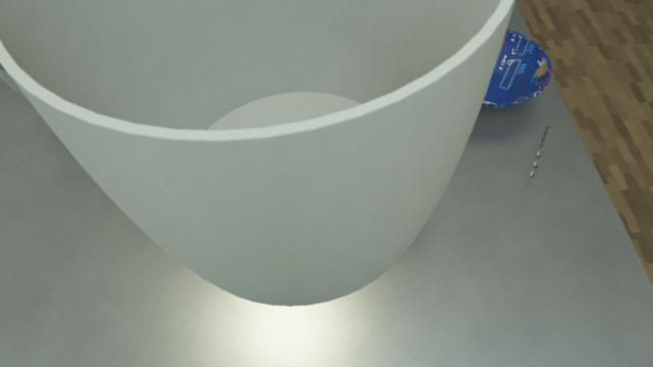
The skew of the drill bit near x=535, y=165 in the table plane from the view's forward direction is 30 degrees.
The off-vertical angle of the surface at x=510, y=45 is 41 degrees.
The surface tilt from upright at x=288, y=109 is 90 degrees.
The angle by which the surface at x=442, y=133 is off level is 89 degrees.
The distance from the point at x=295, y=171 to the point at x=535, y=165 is 10.6 inches.
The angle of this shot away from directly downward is 34 degrees.
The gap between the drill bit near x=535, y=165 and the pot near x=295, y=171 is 2.9 inches.
